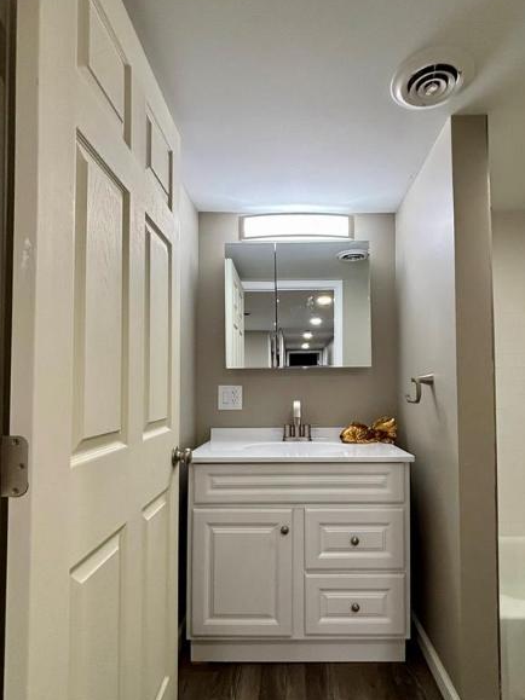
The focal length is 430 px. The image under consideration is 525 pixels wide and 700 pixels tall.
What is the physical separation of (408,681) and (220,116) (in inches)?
86.7

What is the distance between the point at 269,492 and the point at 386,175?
1.49 meters

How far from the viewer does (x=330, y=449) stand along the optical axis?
201 cm

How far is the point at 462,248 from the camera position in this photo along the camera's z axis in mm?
1484

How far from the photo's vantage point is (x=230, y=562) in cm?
172

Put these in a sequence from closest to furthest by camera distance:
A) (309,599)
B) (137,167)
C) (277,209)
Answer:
1. (137,167)
2. (309,599)
3. (277,209)

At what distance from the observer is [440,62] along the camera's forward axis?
1294 mm

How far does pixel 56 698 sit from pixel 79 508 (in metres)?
0.28

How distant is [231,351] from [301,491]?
37.1 inches

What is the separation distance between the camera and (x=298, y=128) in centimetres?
164

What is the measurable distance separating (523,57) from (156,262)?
3.97ft

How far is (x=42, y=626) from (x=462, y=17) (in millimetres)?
1611

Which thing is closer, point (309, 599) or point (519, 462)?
point (309, 599)

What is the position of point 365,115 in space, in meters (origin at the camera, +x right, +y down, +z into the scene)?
(0.37, -0.82, 1.55)

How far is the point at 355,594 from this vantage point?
1.67 meters

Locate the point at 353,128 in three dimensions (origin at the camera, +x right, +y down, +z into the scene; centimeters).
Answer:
(34, -81, 163)

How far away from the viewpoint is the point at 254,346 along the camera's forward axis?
2422 millimetres

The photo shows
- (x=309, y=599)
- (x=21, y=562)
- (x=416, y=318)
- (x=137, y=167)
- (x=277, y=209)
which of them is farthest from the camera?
(x=277, y=209)

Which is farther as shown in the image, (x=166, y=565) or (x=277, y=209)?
(x=277, y=209)

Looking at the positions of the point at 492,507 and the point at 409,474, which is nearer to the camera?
the point at 492,507

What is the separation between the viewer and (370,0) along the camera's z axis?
3.67 ft

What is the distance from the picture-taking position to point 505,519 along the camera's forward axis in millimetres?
2096

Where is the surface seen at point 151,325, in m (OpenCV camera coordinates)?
(-0.29, -0.06, 1.19)
